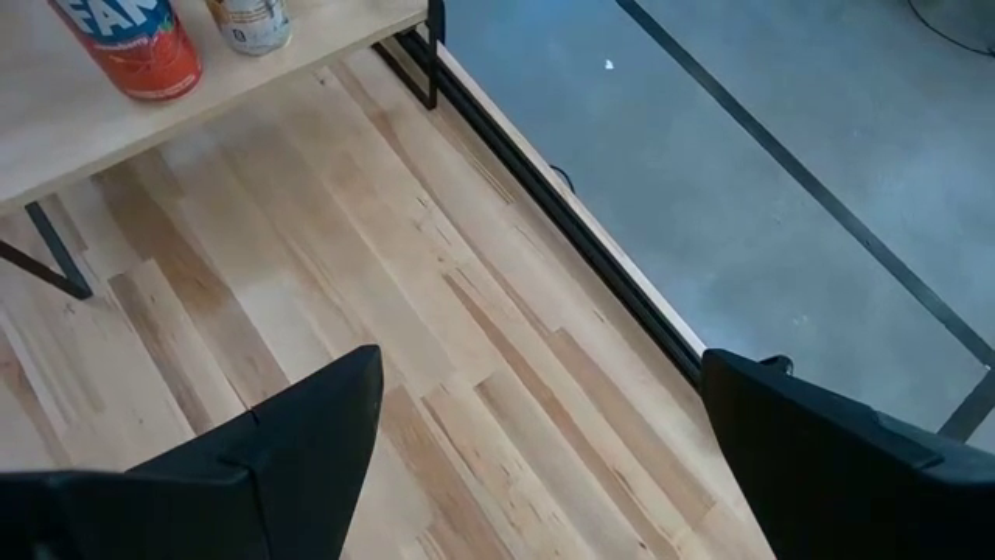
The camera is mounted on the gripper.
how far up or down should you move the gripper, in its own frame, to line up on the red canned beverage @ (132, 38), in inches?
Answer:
up 3.5 inches
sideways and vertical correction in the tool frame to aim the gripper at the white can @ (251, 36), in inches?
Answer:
left 8.6 inches, then up 3.9 inches
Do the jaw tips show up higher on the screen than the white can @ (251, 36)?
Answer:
no
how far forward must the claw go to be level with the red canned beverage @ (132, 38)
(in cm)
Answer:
27.1 centimetres
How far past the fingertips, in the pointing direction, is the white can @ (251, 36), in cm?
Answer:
34.8 centimetres
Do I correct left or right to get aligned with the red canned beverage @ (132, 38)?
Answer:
left
